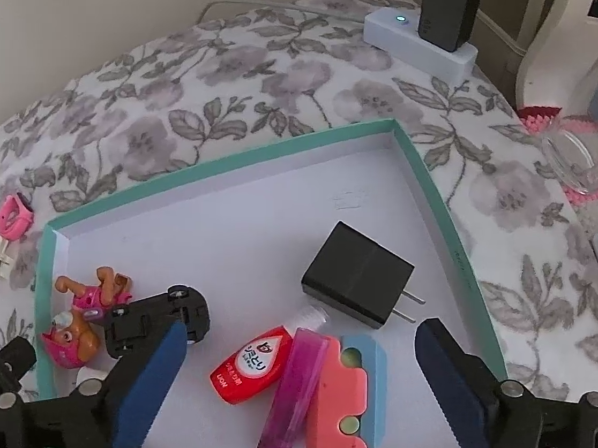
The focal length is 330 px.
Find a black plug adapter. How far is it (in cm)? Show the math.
Position in the image: (357, 275)
Edge pixels: (317, 253), (397, 301)
Span in pixels = √((397 − 317)² + (301 − 253)²) = 93 px
Real span ≈ 5.0 cm
Distance from the camera = focal length × real span / span in pixels = 330 × 5.0 / 93 = 17.7 cm
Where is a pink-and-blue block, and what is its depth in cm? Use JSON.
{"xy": [349, 403], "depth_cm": 15.1}
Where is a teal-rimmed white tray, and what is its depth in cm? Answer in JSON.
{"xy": [430, 191], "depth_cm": 19.6}
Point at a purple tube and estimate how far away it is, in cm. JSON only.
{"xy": [292, 393], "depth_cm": 15.5}
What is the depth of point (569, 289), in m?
0.176
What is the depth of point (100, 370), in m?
0.171
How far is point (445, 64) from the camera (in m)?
0.256
